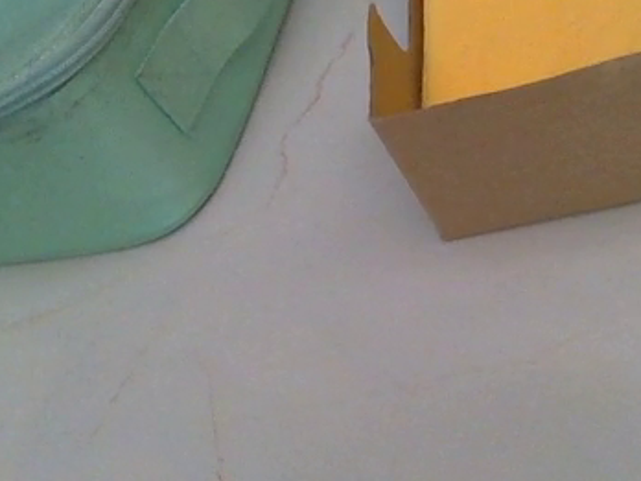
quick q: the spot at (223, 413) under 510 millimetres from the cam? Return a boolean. true
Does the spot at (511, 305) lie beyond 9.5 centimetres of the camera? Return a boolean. true
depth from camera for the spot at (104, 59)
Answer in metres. about 0.257 metres
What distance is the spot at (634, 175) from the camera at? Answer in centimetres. about 19.9 centimetres
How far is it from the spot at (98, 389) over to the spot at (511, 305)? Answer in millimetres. about 158 millimetres
